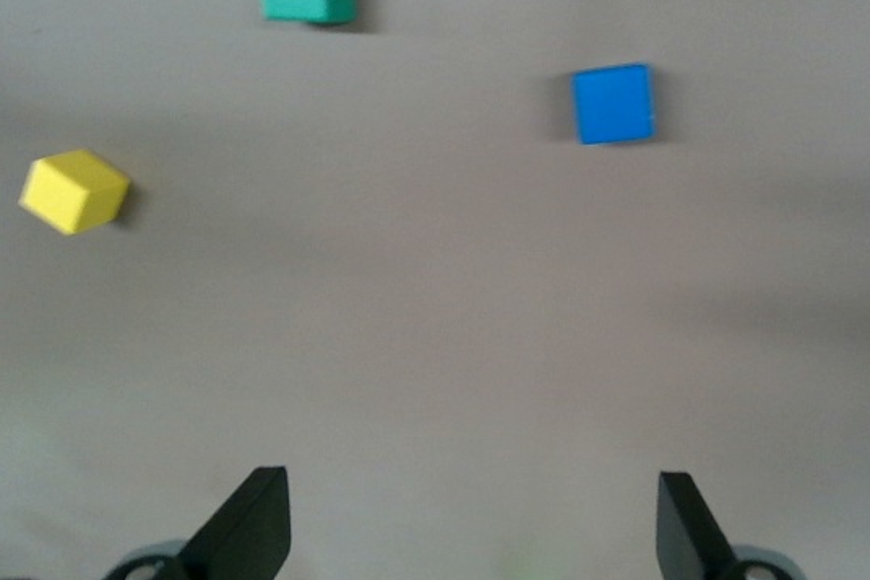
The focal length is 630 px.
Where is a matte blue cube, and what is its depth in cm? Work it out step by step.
Position in the image: (612, 96)
Edge pixels: (575, 108), (651, 100)
Size in pixels = sqrt((651 - 575)**2 + (108 - 100)**2) = 76 px
Real size ~ 5.2 cm
Distance from the camera = focal length * real size / size in pixels = 630 * 5.2 / 76 = 43.1 cm
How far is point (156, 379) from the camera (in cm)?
63.9
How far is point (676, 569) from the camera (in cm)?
13.2
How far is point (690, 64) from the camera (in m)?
0.456
